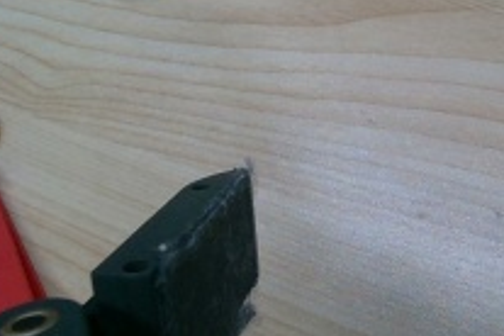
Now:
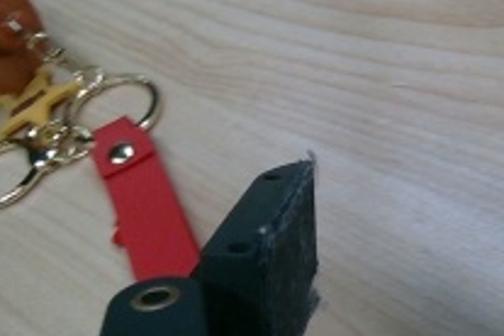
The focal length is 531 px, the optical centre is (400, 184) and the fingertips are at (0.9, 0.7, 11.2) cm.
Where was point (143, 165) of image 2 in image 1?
out of view
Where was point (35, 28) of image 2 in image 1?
out of view
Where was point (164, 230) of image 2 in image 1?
out of view
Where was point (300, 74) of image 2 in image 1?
[147, 88]
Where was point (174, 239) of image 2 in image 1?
[8, 270]
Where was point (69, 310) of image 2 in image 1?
out of view
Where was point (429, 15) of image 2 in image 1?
[278, 17]
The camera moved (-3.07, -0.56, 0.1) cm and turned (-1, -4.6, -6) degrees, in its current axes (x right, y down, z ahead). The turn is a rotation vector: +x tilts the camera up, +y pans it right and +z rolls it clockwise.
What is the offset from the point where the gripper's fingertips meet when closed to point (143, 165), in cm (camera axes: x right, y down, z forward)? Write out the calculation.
In image 1: out of view, so can't triangulate
Depth by eye ≈ 15.2 cm
Right of the camera = (x - centre x) * depth / focal length = (143 - 400) * 15.2 / 531 = -7.4 cm
Down from the camera = (y - centre y) * depth / focal length = (165 - 184) * 15.2 / 531 = -0.5 cm
Offset = (right, down, depth) - fingertips = (-7.4, -0.5, 15.2) - (0.9, 0.7, 11.2) = (-8.3, -1.2, 4.0) cm
Between the fingers? no
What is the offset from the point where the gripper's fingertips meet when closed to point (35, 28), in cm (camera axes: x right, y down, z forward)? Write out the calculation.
In image 1: out of view, so can't triangulate
Depth by eye ≈ 17.5 cm
Right of the camera ≈ -12.2 cm
Down from the camera ≈ -5.2 cm
Offset = (right, down, depth) - fingertips = (-12.2, -5.2, 17.5) - (0.9, 0.7, 11.2) = (-13.1, -5.9, 6.3) cm
Between the fingers? no
